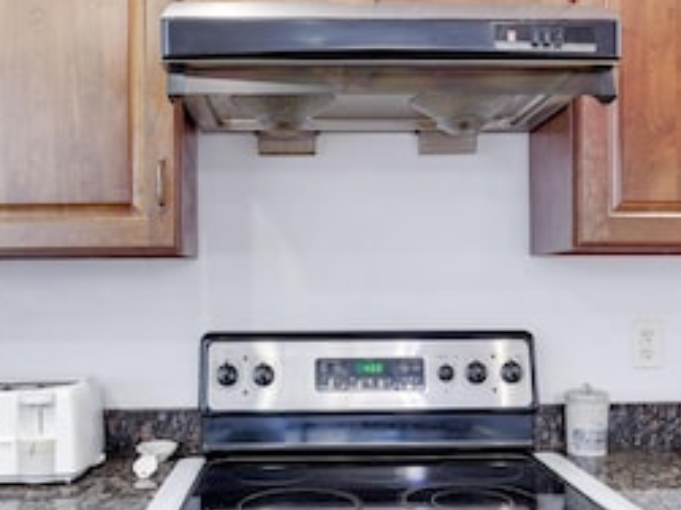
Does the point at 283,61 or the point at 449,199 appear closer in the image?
the point at 283,61

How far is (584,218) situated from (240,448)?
0.86 meters

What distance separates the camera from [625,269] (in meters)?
2.04

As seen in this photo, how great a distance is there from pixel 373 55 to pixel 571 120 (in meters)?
0.48

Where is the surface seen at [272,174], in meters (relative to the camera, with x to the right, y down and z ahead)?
(-0.15, -0.18, 1.99)

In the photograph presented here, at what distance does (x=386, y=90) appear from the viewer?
1627 millimetres

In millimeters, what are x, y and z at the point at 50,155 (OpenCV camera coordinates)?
(-545, -185, 1649)

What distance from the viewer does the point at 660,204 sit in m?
1.71

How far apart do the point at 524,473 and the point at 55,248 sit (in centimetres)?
102

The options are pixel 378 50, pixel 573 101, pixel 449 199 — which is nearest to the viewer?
pixel 378 50

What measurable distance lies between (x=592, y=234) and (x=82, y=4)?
1.06 meters

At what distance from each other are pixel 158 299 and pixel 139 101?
508 millimetres

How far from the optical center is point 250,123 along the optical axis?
6.01 ft

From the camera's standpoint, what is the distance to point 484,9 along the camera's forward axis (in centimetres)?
146

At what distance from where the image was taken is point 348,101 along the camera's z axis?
172 cm

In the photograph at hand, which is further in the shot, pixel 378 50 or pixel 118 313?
pixel 118 313

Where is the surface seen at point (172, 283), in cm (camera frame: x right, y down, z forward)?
(-38, 7, 198)

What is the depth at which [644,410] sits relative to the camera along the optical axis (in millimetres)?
2001

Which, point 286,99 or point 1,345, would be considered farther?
point 1,345

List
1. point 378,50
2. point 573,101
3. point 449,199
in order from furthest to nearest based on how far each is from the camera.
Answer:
point 449,199 → point 573,101 → point 378,50

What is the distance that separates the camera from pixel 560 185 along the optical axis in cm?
177

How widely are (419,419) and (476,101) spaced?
2.27 feet

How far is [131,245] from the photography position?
1658 mm
